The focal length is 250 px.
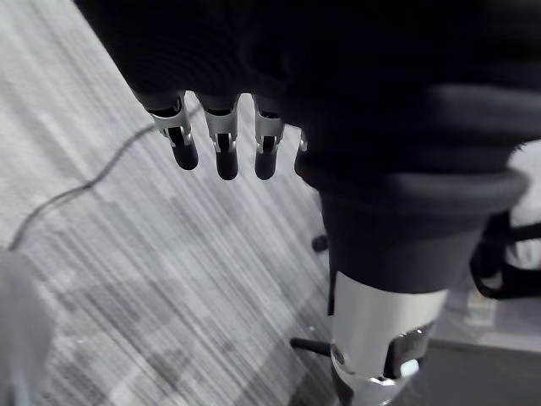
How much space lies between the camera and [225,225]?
2.269 feet

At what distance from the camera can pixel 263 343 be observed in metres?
0.69

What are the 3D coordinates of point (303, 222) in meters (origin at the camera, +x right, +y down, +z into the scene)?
(0.087, 0.038, 0.852)

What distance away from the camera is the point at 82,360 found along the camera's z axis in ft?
1.54

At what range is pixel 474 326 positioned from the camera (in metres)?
0.86

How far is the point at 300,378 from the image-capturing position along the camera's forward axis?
2.398 feet

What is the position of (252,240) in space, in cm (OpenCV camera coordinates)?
(-7.1, 8.3, 72.9)

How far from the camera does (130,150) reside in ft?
1.94

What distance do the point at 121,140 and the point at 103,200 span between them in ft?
0.47

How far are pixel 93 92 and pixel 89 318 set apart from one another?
479 millimetres

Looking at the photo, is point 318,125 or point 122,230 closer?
point 318,125

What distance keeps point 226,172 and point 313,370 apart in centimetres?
77.7

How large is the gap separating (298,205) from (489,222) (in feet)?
1.63

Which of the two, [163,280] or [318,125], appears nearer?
[318,125]

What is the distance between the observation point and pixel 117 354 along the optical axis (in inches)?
19.78

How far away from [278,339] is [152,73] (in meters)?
0.76

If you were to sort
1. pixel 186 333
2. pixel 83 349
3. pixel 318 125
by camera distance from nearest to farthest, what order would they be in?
pixel 318 125 < pixel 83 349 < pixel 186 333

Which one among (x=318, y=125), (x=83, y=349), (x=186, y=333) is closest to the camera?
(x=318, y=125)

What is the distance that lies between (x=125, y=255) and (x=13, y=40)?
0.49 metres

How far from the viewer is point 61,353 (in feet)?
1.49

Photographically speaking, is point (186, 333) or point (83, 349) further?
point (186, 333)

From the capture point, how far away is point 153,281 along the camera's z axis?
566mm

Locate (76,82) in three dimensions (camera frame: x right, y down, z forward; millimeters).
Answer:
(-435, -280, 553)
